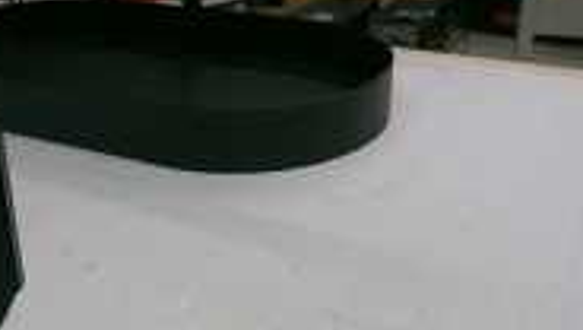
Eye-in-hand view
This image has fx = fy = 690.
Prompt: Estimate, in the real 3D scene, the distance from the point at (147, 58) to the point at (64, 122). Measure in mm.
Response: 135 mm

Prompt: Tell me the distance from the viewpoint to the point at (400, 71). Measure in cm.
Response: 42 cm from the camera.

